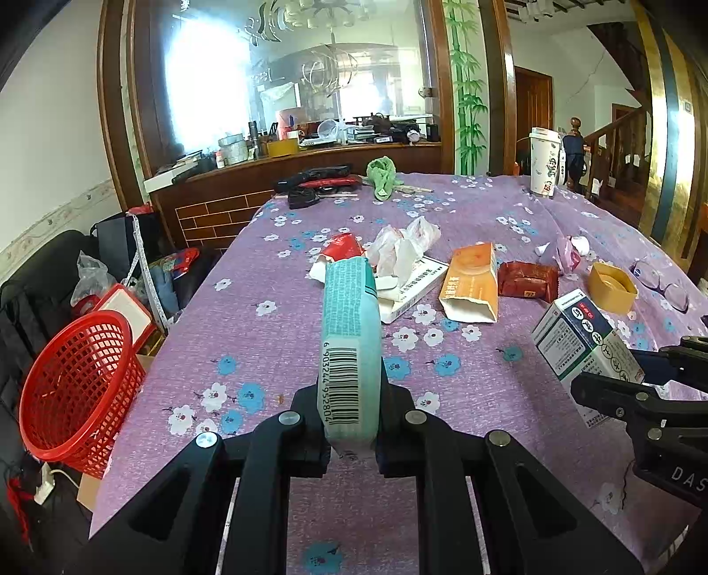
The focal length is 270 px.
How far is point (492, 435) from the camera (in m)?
0.066
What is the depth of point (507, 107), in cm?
67.9
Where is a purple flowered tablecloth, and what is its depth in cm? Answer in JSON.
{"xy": [275, 354], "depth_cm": 22.4}
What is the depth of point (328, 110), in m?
0.863
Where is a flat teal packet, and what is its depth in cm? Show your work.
Pixel: (350, 336)
Edges: (320, 354), (382, 358)
Apparent size = sqrt((382 - 320)**2 + (358 - 354)**2) = 62 px
True size ~ 2.1 cm
Depth = focal length * true size / apparent size = 270 * 2.1 / 62 = 9.1 cm
